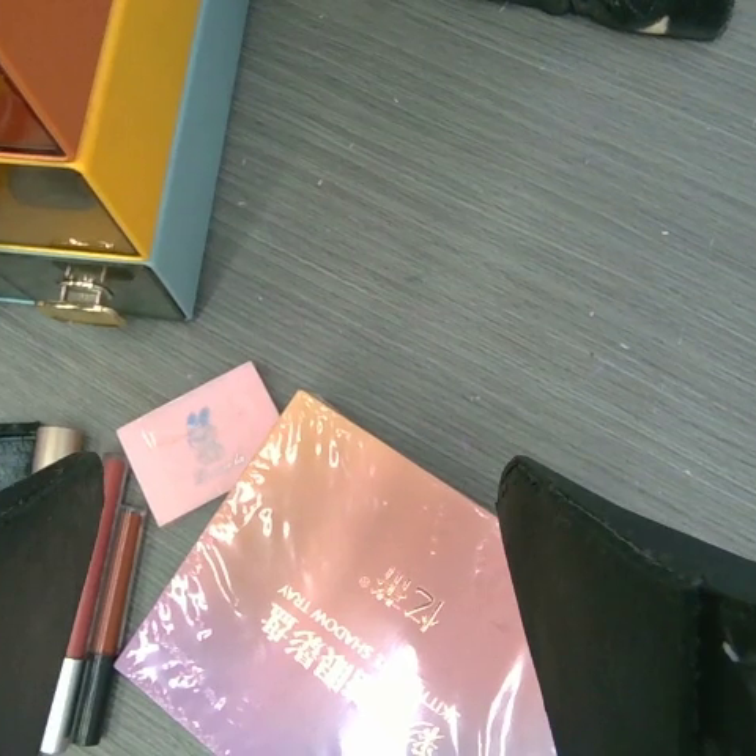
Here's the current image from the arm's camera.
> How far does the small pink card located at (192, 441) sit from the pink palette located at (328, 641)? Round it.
Around 11 cm.
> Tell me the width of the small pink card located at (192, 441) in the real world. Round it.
Around 5 cm.
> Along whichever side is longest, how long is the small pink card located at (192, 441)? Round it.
Around 7 cm.
